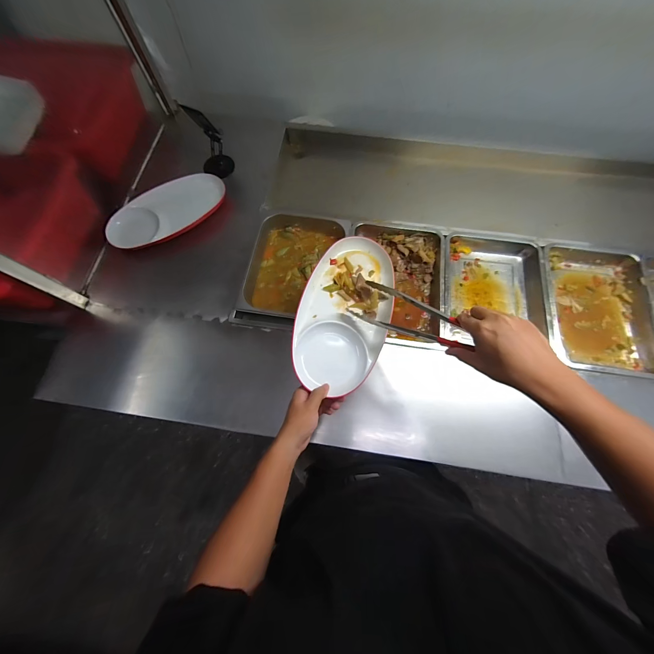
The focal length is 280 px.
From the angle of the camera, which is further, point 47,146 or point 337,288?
point 47,146

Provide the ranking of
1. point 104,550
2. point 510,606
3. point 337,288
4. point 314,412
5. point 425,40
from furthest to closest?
1. point 425,40
2. point 104,550
3. point 337,288
4. point 314,412
5. point 510,606

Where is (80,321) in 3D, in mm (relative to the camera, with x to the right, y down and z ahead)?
(-684, -16, 765)

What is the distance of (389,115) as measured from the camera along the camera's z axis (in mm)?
1571

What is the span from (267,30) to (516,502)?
2302 mm

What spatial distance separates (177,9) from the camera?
0.996m

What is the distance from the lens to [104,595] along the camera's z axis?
101.4 cm

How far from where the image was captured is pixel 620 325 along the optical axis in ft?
2.375

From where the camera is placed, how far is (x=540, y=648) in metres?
0.186

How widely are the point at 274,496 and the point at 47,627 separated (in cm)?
126.3

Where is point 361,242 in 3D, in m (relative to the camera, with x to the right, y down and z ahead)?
(0.075, -0.187, 0.606)

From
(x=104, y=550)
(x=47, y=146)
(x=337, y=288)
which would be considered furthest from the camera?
(x=104, y=550)

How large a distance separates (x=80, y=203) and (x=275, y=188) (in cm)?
51.9

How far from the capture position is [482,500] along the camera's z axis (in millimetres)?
1167

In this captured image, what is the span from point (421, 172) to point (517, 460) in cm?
86.3

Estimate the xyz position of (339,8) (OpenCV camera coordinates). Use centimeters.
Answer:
(5.7, -141.7, 122.5)

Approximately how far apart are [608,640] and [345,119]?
193.2 centimetres

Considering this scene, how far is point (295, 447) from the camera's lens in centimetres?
44.4

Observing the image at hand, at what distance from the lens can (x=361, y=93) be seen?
146.5 centimetres

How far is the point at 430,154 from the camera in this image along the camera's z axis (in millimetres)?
916

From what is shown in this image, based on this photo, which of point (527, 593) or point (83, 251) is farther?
point (83, 251)

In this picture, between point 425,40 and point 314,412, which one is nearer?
point 314,412

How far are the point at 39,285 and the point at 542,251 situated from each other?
1.221m
